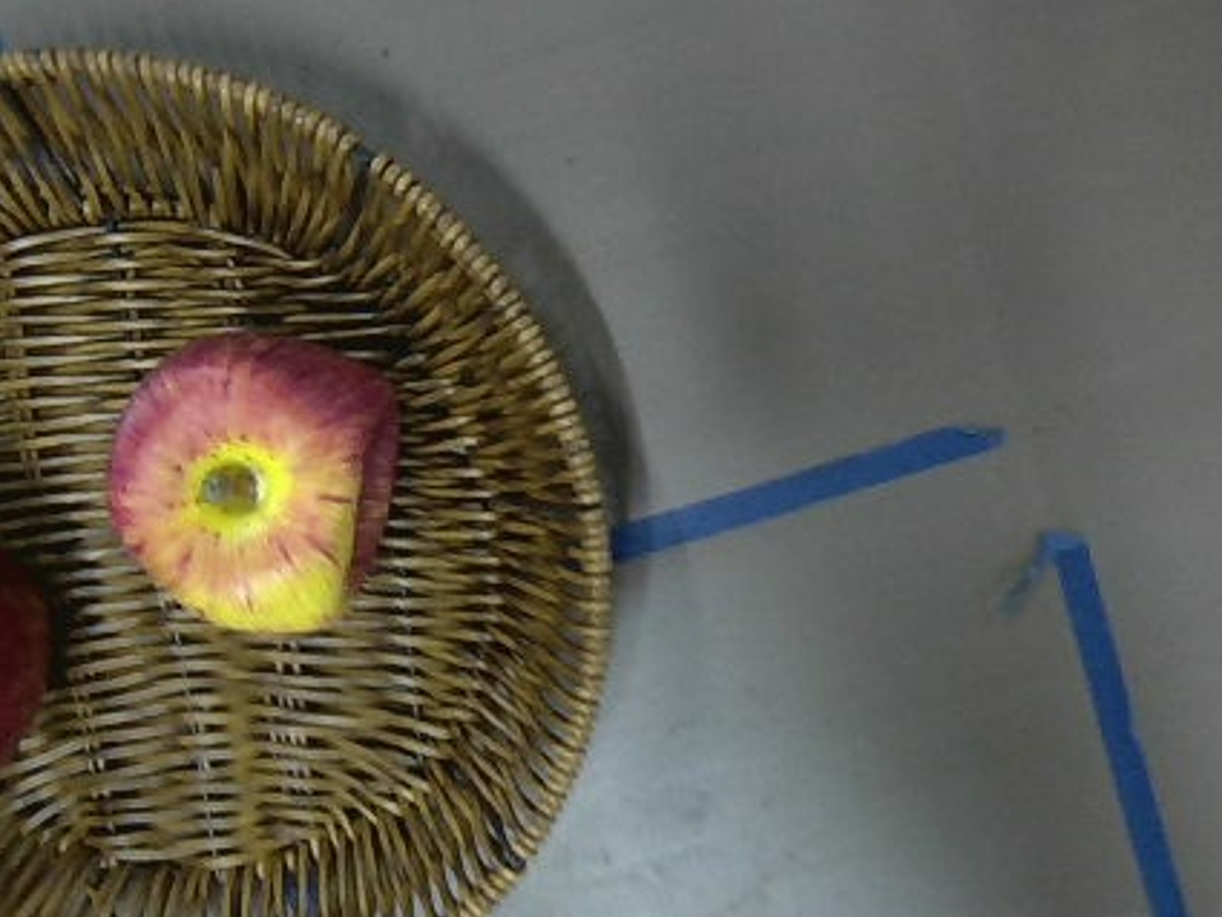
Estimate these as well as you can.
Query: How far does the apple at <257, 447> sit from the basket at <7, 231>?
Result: 10.3 cm
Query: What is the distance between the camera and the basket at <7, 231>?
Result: 32.8 cm
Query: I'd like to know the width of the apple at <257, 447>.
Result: 5.9 cm
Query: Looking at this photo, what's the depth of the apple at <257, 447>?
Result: 28.6 cm
